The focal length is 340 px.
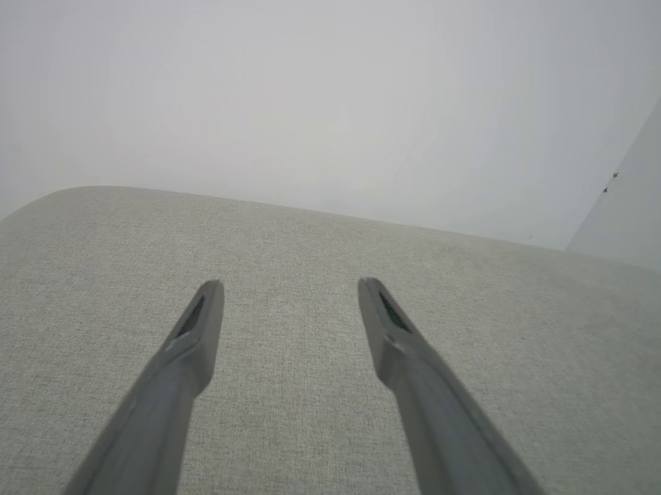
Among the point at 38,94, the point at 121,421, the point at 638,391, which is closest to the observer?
the point at 121,421

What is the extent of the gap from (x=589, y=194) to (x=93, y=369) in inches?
36.86

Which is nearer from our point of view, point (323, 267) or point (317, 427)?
point (317, 427)

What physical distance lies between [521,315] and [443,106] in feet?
1.39

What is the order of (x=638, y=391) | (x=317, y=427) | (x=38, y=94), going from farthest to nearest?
(x=38, y=94) > (x=638, y=391) > (x=317, y=427)

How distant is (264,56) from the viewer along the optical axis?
1.799 feet

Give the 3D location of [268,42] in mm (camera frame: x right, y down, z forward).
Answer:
(-100, -337, 534)

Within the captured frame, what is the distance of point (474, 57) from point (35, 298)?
70.4cm

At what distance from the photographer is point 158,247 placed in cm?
34.9

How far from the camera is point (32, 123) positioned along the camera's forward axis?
55.4 centimetres

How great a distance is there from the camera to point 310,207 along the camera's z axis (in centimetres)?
71.7

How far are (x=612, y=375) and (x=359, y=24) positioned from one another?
55.9cm

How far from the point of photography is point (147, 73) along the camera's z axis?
542 mm

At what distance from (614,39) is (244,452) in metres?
0.84

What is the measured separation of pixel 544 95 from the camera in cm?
65.0

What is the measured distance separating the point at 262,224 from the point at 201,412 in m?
0.26

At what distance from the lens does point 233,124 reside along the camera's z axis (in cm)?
60.7

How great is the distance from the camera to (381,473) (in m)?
0.21

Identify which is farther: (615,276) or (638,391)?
(615,276)

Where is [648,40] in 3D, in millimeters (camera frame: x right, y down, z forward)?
(567, -370, 619)

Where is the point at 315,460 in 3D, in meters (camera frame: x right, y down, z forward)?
(-0.009, 0.130, 0.211)

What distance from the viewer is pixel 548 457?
250mm

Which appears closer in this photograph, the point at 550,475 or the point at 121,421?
the point at 121,421
